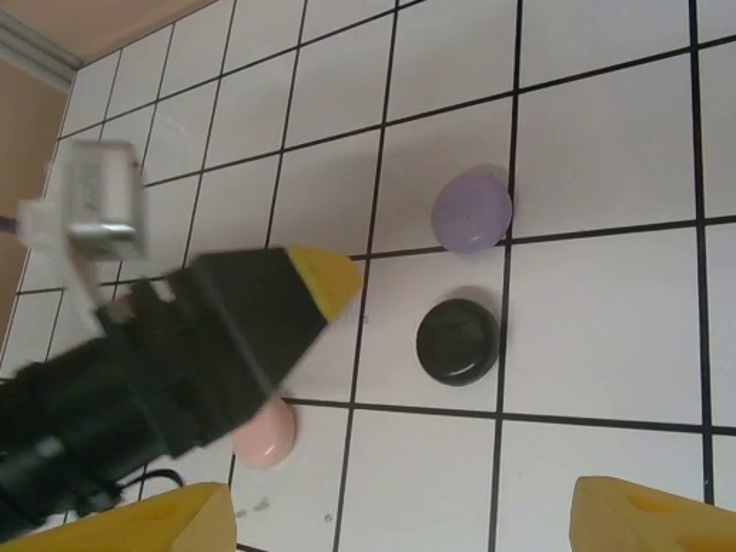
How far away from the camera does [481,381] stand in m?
0.312

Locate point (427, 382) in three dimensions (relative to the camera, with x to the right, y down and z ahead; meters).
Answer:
(0.035, 0.064, 0.332)

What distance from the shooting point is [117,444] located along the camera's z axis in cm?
20.5

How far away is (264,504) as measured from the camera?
37.5 cm

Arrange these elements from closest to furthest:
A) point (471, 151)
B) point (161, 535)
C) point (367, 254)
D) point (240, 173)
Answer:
point (161, 535) < point (471, 151) < point (367, 254) < point (240, 173)

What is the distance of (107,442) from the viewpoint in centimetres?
20.3

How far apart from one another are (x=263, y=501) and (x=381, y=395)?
0.115m

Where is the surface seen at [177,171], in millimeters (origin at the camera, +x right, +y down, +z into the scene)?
(-182, -99, 549)

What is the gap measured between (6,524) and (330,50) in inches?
15.66

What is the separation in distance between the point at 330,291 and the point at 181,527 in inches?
6.26

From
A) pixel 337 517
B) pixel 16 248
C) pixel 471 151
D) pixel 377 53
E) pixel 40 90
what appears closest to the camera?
pixel 337 517

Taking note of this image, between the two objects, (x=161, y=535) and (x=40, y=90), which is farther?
(x=40, y=90)

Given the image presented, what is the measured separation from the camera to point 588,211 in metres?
0.306

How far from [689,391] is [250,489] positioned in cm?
28.3

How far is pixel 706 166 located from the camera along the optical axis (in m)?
0.278

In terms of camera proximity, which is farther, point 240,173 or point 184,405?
point 240,173

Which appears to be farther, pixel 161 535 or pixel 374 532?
pixel 374 532

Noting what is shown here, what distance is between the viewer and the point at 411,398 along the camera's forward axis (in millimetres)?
335

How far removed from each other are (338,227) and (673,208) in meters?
0.218

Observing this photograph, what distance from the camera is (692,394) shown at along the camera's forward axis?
25.2 cm

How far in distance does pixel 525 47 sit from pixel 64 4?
1.954 feet

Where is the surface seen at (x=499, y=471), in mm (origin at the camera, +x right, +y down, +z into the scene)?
(70, 104, 292)

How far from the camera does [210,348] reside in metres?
0.207
